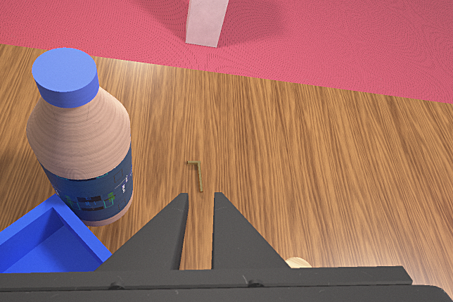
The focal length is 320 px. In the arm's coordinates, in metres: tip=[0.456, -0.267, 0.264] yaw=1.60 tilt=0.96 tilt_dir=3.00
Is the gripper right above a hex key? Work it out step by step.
Hex key: pixel (199, 173)
Going straight down, the gripper lands at: (169, 273)
Offset right in the picture ≈ 0.024 m
Offset up in the picture ≈ 0.096 m
Picture right, in the arm's axes = (cos(yaw), sin(yaw)) = (cos(1.60), sin(1.60)) = (-0.029, 1.000)
Picture up, in the arm's axes = (-sin(yaw), cos(yaw)) = (-1.000, -0.029)
Move = offset right × picture right + offset up × picture up = 0.024 × (-0.029, 1.000) + 0.096 × (-1.000, -0.029) = (-0.097, 0.021) m
Target = tip + move = (0.456, -0.267) + (-0.097, 0.021) = (0.359, -0.246) m
Length of the move = √((-0.097)² + 0.021²) = 0.099 m
Lined up (within 0.02 m)? 0.099 ≥ 0.02, so no
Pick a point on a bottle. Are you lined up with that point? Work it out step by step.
Bottle: pixel (81, 137)
Going straight down, the gripper lands at: (169, 273)
Offset right in the picture ≈ -0.063 m
Offset up in the picture ≈ 0.048 m
Picture right, in the arm's axes = (cos(yaw), sin(yaw)) = (cos(1.60), sin(1.60)) = (-0.029, 1.000)
Picture up, in the arm's axes = (-sin(yaw), cos(yaw)) = (-1.000, -0.029)
Move = offset right × picture right + offset up × picture up = -0.063 × (-0.029, 1.000) + 0.048 × (-1.000, -0.029) = (-0.046, -0.064) m
Target = tip + move = (0.456, -0.267) + (-0.046, -0.064) = (0.410, -0.331) m
Length of the move = √((-0.046)² + (-0.064)²) = 0.079 m
Lined up (within 0.02 m)? 0.079 ≥ 0.02, so no
